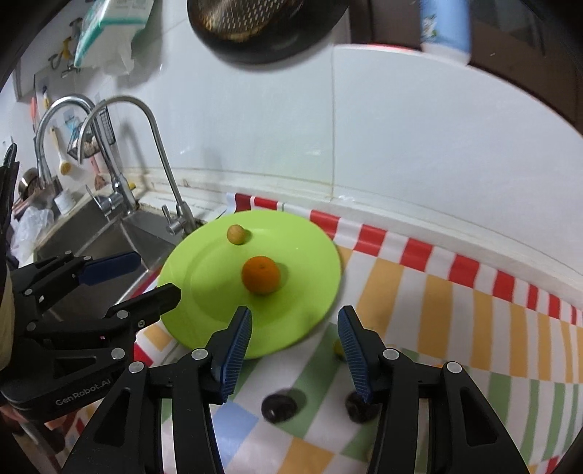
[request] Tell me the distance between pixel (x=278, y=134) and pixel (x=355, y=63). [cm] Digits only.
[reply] 14.1
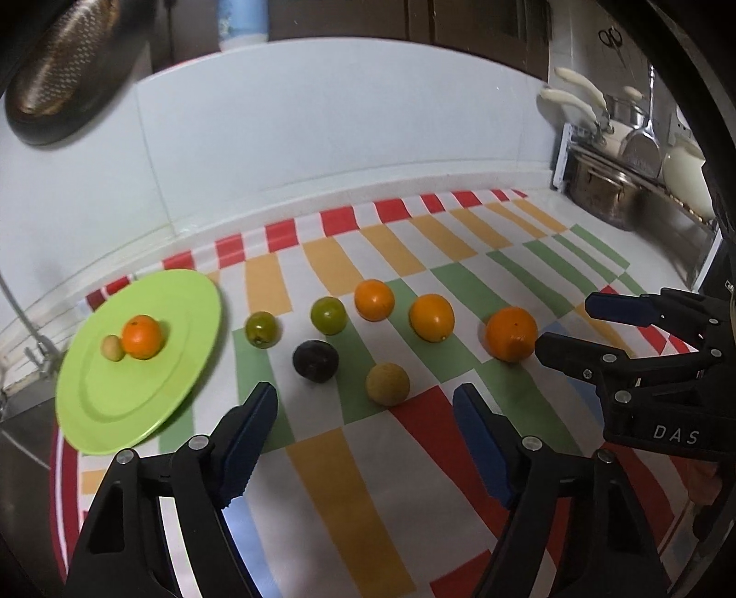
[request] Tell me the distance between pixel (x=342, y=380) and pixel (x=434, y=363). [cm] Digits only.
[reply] 6.5
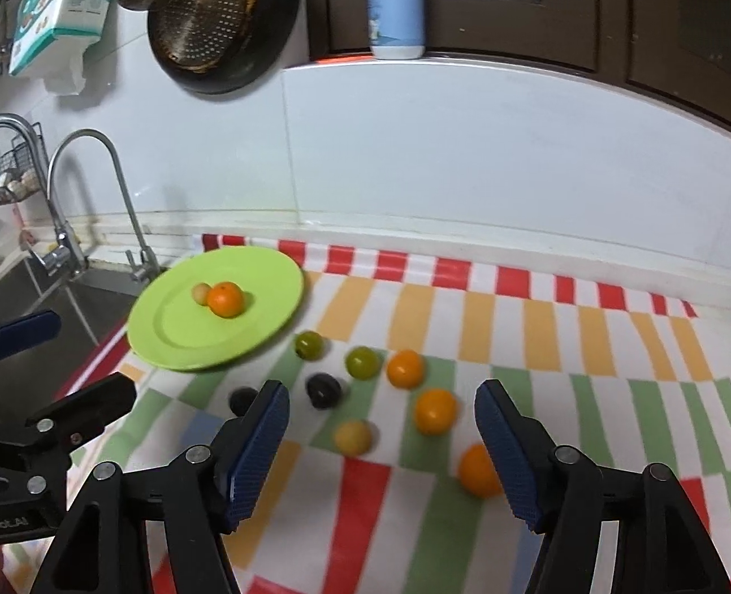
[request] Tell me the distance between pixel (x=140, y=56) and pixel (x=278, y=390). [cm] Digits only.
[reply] 53.0
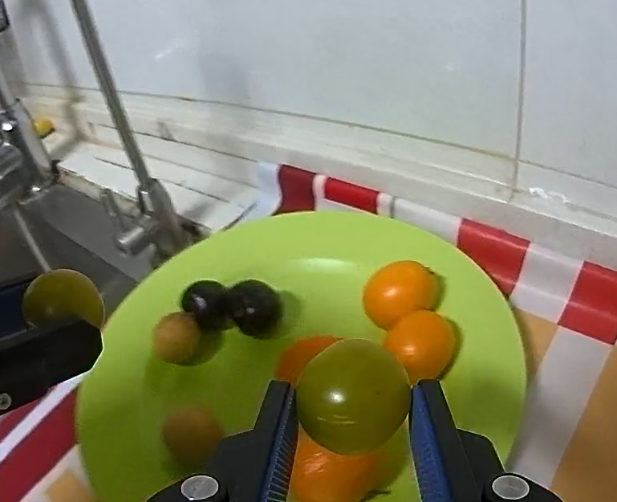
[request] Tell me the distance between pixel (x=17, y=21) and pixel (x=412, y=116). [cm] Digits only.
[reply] 56.8
